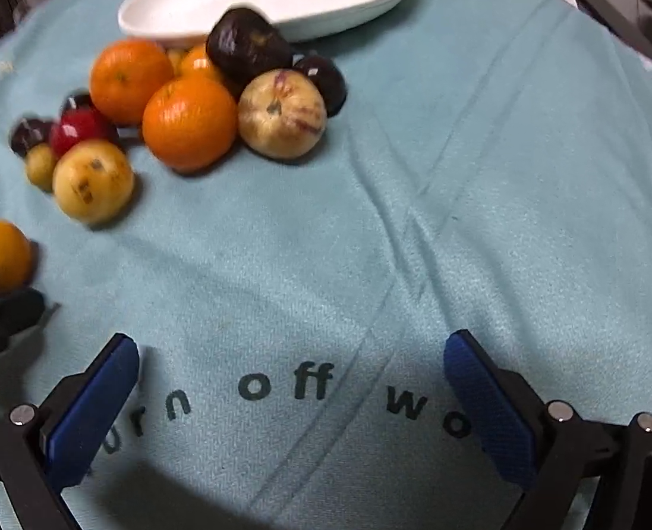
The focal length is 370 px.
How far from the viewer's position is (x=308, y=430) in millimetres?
100

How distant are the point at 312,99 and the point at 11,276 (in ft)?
0.533

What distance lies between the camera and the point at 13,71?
0.815ft

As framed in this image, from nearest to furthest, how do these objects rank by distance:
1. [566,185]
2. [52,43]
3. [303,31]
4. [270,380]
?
[270,380] → [566,185] → [303,31] → [52,43]

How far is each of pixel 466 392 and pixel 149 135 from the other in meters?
0.158

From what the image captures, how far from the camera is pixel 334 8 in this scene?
172 millimetres

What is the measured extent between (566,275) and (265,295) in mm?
109

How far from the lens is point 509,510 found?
3.17 inches

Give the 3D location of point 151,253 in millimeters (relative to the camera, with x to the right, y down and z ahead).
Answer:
(-72, -4, 139)

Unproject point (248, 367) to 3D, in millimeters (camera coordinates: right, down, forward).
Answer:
(-24, 33, 111)

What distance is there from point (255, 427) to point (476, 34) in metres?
0.246

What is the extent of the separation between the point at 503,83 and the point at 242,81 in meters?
0.136

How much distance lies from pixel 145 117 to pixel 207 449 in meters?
0.139

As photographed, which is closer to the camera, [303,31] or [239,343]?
[239,343]

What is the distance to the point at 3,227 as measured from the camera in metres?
0.122

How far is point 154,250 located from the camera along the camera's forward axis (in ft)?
0.457

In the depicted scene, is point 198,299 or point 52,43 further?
point 52,43

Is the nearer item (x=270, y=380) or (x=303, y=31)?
(x=270, y=380)

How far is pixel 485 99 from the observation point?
15.8 centimetres

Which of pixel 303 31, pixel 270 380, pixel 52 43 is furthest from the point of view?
pixel 52 43

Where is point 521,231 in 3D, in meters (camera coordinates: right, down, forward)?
(0.074, -0.011, 0.124)

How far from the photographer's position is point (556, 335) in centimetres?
10.3

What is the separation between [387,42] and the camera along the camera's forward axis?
0.200m
